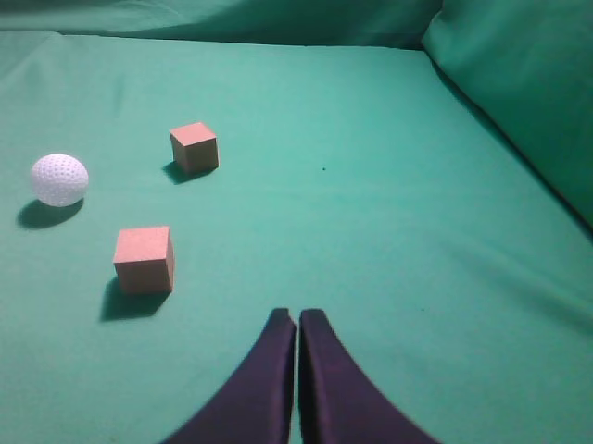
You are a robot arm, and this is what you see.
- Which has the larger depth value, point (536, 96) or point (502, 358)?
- point (536, 96)
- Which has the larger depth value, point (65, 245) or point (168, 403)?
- point (65, 245)
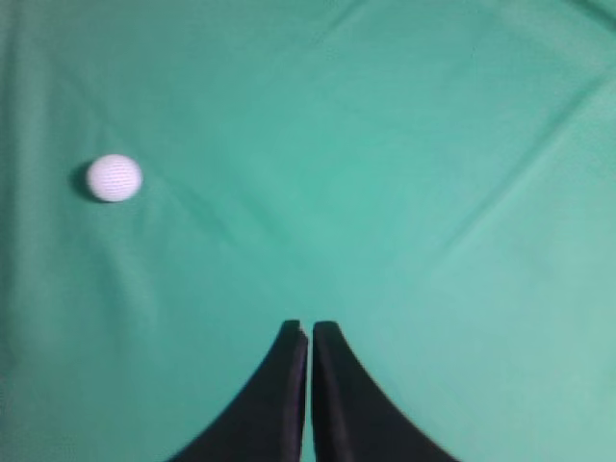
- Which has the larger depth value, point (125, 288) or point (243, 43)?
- point (243, 43)
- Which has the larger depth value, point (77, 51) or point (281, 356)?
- point (77, 51)
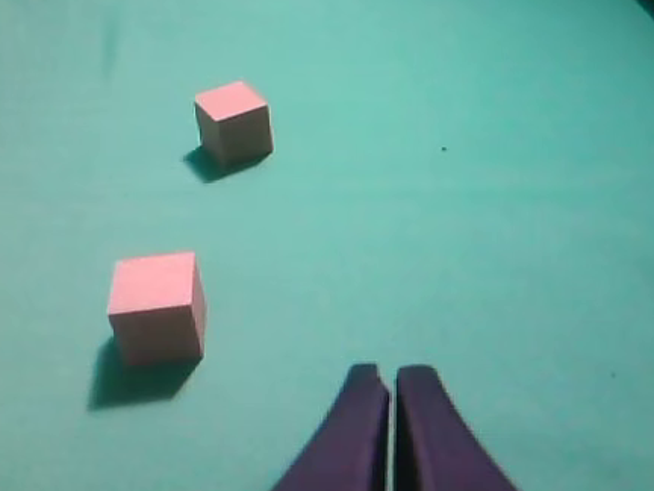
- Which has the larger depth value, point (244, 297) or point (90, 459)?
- point (244, 297)
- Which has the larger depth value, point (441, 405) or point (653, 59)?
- point (653, 59)
